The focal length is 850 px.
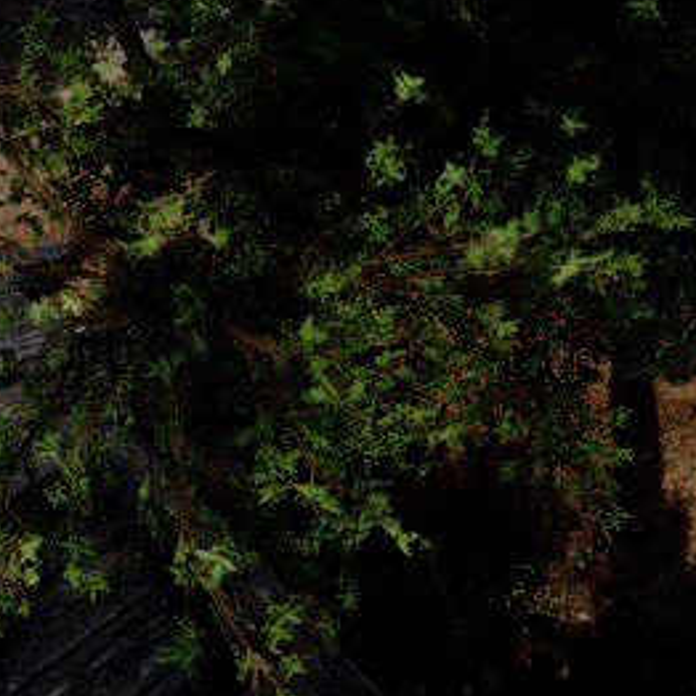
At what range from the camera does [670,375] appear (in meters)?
10.3

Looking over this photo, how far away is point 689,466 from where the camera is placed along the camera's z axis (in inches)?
361

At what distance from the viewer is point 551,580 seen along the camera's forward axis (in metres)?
8.33

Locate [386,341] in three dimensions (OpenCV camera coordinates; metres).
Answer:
(0.13, -0.03, 2.46)

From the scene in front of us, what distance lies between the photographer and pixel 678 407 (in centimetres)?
988

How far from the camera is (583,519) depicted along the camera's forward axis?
8833 millimetres

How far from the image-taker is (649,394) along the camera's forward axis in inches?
391

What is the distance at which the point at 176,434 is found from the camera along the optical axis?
104 inches

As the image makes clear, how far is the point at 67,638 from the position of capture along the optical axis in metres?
4.60

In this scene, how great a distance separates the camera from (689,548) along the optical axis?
8.32 metres
